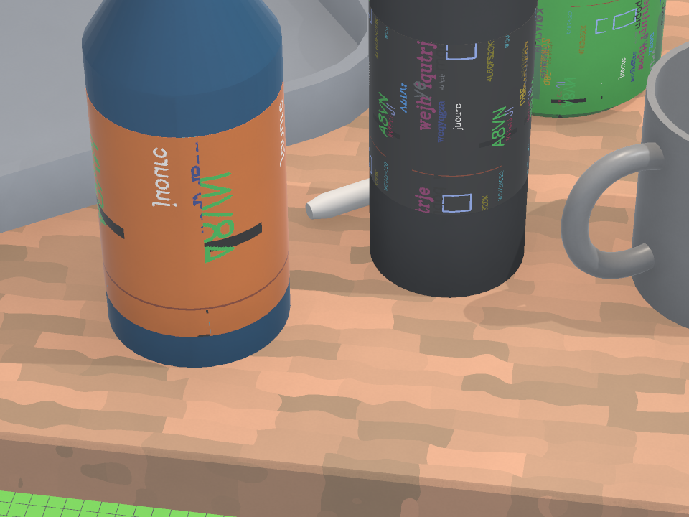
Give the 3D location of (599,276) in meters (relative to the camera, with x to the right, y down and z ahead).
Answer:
(0.094, 0.007, 0.844)

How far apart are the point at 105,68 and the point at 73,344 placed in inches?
4.96

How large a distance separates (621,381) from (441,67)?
5.23 inches

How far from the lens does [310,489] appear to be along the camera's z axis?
31.64 inches

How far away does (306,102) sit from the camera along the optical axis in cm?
93.3

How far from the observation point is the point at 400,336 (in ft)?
2.79

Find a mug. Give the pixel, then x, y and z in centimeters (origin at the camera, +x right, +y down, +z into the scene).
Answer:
[655,197], at (11.3, -2.2, 83.3)

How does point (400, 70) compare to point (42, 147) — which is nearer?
point (400, 70)

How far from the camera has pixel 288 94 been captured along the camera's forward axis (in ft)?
3.04

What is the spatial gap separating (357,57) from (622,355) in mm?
184

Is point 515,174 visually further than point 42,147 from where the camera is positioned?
No

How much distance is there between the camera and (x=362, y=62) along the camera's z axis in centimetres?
94.3

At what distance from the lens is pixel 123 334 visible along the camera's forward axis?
0.84 meters

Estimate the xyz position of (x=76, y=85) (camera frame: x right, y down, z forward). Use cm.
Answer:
(-11.3, -7.3, 97.1)

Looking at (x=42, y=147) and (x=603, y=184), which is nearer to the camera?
(x=603, y=184)

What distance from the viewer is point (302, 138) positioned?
94.3 cm

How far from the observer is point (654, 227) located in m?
0.84

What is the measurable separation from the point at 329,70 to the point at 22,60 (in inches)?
5.55
